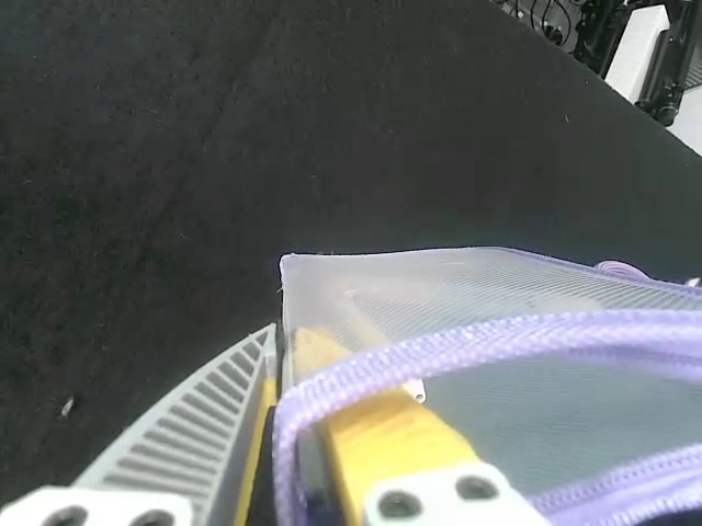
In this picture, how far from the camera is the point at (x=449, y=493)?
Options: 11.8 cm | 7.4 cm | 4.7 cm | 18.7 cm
7.4 cm
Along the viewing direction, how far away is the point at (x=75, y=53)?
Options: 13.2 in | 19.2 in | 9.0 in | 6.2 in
9.0 in
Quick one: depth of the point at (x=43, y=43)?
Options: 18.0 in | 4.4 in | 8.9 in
8.9 in
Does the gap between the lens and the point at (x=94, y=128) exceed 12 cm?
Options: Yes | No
Yes
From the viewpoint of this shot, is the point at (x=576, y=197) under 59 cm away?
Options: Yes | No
Yes
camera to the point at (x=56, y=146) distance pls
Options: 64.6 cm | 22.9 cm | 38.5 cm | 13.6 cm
22.9 cm
